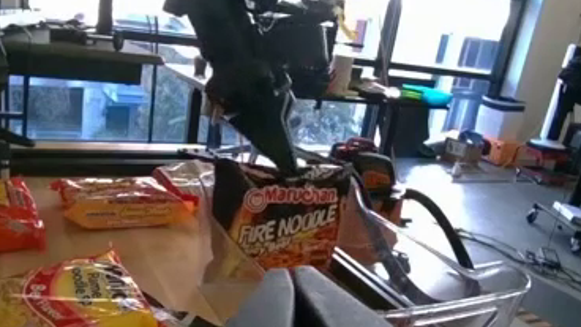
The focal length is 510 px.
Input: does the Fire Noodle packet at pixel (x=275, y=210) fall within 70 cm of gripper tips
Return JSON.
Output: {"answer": true}
